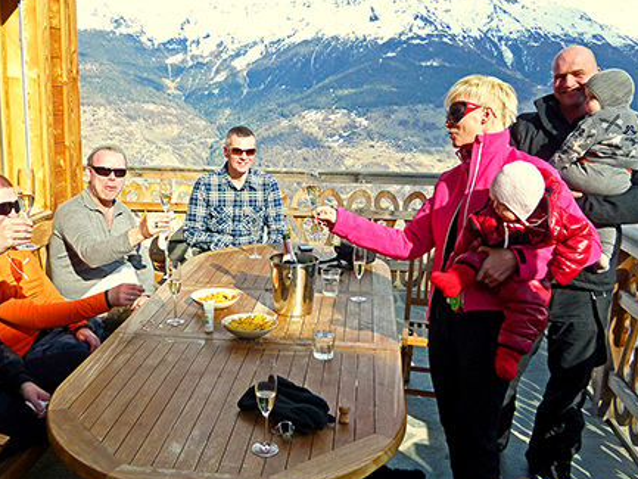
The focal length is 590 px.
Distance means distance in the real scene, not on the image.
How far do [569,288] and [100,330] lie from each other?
234 cm

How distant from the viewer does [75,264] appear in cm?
340

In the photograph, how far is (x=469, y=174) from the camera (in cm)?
213

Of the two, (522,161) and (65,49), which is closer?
(522,161)

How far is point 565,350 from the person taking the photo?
2.71 metres

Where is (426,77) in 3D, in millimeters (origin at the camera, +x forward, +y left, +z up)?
(73717, -13349, 20280)

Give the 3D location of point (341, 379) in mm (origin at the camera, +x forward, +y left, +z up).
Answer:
(2022, -72, -472)

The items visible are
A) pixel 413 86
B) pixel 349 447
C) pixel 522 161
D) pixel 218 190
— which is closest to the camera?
pixel 349 447

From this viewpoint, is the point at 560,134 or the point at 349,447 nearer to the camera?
the point at 349,447

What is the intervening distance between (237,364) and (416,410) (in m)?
1.83

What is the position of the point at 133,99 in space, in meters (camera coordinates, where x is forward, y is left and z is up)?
(44.79, 14.54, 10.96)

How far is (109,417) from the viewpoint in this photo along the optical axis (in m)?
1.69

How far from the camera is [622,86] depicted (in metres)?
2.56

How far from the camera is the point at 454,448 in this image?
7.57 feet

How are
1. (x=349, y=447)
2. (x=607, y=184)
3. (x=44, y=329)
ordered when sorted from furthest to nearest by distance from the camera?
(x=44, y=329) > (x=607, y=184) > (x=349, y=447)

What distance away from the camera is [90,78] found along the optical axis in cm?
4821

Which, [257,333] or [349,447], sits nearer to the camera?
[349,447]

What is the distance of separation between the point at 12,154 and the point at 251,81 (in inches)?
3013

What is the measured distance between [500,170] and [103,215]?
238 centimetres

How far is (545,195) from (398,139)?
4585 centimetres

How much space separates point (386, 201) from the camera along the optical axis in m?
6.40

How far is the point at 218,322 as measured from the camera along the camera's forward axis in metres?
2.48

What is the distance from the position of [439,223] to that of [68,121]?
3590mm
